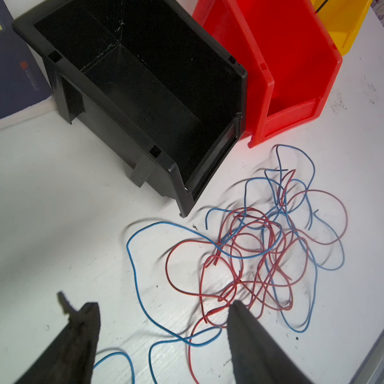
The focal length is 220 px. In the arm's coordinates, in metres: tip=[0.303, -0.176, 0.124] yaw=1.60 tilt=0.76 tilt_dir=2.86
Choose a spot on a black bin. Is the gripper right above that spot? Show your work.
Black bin: at (94, 90)
Spot straight below the gripper: (130, 278)
Gap right in the image ~ -0.039 m
Gap up in the image ~ 0.122 m
Image right, in the arm's axes = (cos(yaw), sin(yaw)) = (cos(1.60), sin(1.60)) = (-0.029, 1.000)
Image up, in the arm's axes = (-sin(yaw), cos(yaw)) = (-1.000, -0.029)
Move = gap right * image right + gap up * image up = -0.039 * (-0.029, 1.000) + 0.122 * (-1.000, -0.029) = (-0.121, -0.043) m
Goal = tip + move = (0.303, -0.176) + (-0.121, -0.043) = (0.182, -0.219) m
Distance to move = sqrt((-0.121)**2 + (-0.043)**2) = 0.128 m
Lined up (within 0.02 m)? 0.128 >= 0.02, so no
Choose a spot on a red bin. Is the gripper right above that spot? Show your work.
Red bin: at (294, 66)
Spot straight below the gripper: (130, 278)
Gap right in the image ~ 0.197 m
Gap up in the image ~ 0.237 m
Image right, in the arm's axes = (cos(yaw), sin(yaw)) = (cos(1.60), sin(1.60)) = (-0.029, 1.000)
Image up, in the arm's axes = (-sin(yaw), cos(yaw)) = (-1.000, -0.029)
Move = gap right * image right + gap up * image up = 0.197 * (-0.029, 1.000) + 0.237 * (-1.000, -0.029) = (-0.243, 0.190) m
Goal = tip + move = (0.303, -0.176) + (-0.243, 0.190) = (0.060, 0.014) m
Distance to move = sqrt((-0.243)**2 + 0.190**2) = 0.308 m
Lined up (within 0.02 m)? 0.308 >= 0.02, so no
